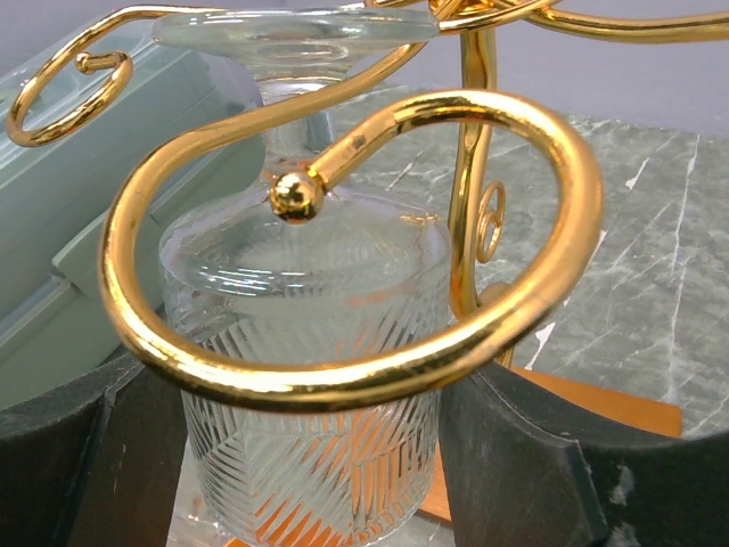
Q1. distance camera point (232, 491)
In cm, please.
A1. 11.2 cm.

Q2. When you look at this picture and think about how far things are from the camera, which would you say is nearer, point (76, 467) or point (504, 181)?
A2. Point (76, 467).

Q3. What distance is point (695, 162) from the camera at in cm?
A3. 49.1 cm.

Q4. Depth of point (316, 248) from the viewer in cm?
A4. 9.5 cm.

